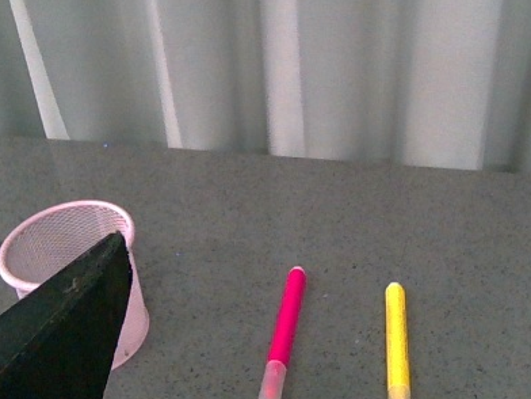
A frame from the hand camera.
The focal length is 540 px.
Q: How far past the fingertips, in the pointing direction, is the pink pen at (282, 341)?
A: about 197 mm
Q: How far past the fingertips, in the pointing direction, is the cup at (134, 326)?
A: about 203 mm
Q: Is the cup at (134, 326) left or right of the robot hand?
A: left
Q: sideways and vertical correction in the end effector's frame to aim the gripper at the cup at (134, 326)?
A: 133 mm to the left, 263 mm down
